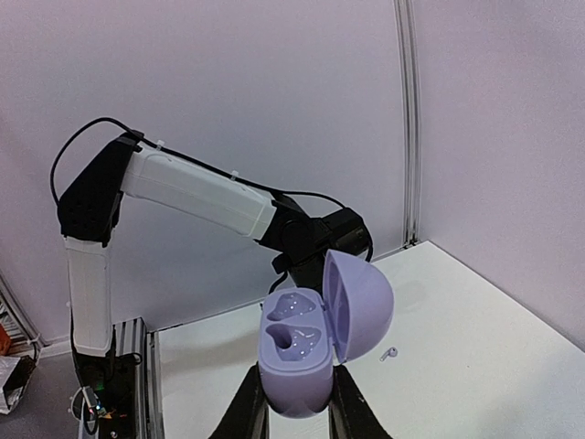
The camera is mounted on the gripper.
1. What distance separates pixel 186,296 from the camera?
around 26.4 in
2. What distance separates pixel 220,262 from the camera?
around 26.4 in
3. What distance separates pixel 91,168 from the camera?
around 11.5 in
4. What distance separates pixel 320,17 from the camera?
around 21.3 in
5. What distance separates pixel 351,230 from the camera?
around 16.7 in
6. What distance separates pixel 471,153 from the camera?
around 22.4 in
